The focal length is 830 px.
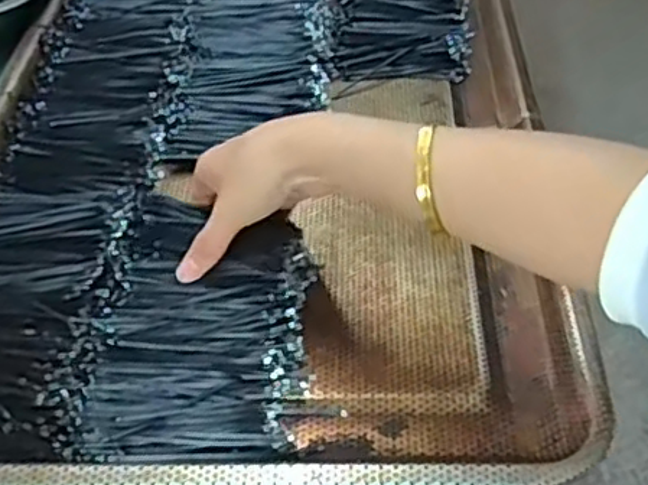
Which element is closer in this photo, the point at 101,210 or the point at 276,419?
the point at 276,419

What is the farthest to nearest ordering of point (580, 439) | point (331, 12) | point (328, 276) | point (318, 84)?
1. point (331, 12)
2. point (318, 84)
3. point (328, 276)
4. point (580, 439)

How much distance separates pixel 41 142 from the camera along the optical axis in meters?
0.58

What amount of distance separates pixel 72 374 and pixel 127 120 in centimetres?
22.9

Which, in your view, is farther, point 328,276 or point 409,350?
point 328,276

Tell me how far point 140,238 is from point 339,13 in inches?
11.86

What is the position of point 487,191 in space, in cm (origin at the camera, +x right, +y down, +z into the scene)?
(7.3, -2.3, 36.7)

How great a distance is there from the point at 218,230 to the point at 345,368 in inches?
4.07

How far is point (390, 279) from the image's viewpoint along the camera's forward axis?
498 millimetres

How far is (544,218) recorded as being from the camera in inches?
13.95

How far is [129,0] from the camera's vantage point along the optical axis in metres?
0.71

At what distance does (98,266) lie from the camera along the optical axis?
48.9 cm

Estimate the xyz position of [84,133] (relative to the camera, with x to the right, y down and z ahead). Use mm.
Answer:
(-167, -76, 591)

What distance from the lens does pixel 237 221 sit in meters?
0.46

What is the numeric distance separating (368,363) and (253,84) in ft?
0.86

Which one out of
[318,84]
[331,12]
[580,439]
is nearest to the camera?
[580,439]

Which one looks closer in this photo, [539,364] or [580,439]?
[580,439]

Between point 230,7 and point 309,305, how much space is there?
0.33 metres

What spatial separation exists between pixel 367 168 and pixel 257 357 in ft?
0.38

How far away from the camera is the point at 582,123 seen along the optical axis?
195.3 centimetres

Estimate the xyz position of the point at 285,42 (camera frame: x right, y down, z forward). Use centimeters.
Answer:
(-3.1, -16.1, 67.2)

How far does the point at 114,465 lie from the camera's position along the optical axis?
398 mm

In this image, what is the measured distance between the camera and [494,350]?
45.5 centimetres
